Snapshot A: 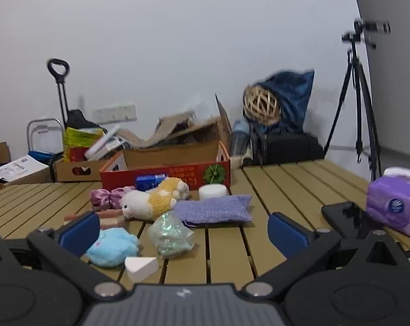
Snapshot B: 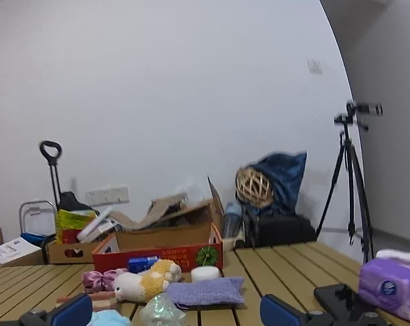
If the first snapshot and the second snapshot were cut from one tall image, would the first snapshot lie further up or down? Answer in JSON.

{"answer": "down"}

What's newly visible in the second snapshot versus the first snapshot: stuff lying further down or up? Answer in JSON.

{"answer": "up"}

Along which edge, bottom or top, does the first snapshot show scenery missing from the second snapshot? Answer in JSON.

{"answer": "bottom"}

